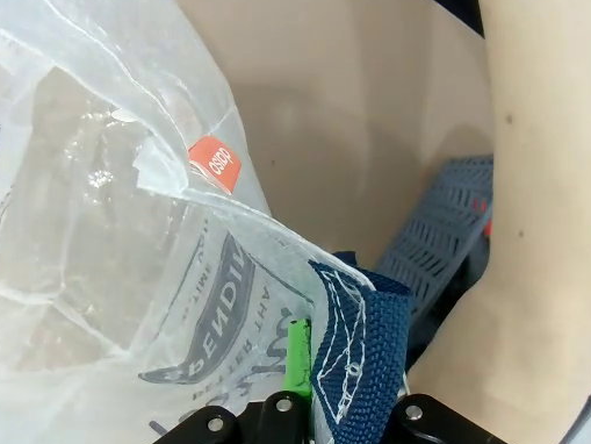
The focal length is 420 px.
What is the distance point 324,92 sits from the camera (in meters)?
0.36

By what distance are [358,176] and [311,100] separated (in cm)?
7.7

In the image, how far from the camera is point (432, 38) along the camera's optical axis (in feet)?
1.18

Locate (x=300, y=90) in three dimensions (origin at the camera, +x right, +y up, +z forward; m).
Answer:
(0.005, 0.116, 0.362)

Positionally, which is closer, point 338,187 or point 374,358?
point 374,358

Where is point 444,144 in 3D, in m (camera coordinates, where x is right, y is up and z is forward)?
(0.136, 0.072, 0.368)

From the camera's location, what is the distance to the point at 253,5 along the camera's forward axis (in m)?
0.36

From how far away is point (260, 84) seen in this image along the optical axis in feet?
1.19

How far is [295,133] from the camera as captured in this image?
36.4cm

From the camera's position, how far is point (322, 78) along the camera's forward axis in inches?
14.24

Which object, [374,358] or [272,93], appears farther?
[272,93]

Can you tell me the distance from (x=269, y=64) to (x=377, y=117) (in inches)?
4.18

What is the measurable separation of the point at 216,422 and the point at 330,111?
0.31 m

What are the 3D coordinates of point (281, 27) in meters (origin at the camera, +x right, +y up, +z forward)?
(-0.010, 0.177, 0.359)

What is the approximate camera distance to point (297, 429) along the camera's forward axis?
0.09 m

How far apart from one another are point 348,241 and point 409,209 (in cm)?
6.2

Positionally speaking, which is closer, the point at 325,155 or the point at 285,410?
the point at 285,410

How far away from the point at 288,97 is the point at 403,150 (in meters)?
0.11

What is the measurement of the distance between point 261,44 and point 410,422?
0.35 m

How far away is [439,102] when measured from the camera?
365mm

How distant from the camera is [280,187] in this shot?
1.203 ft
